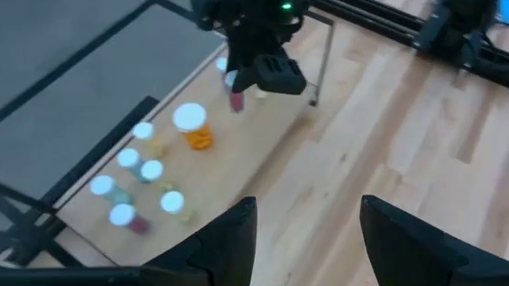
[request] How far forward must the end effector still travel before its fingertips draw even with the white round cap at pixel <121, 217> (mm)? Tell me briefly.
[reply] 206 mm ahead.
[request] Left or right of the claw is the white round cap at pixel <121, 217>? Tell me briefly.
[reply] Going by the photo, left.
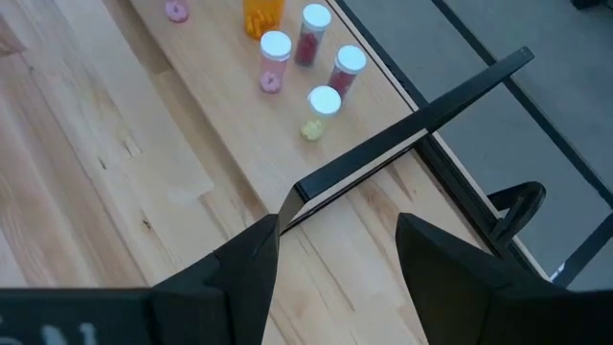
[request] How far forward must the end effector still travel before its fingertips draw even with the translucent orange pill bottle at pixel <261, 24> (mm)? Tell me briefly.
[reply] 258 mm ahead.
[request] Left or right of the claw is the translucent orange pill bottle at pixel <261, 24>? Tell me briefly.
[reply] Going by the photo, left.
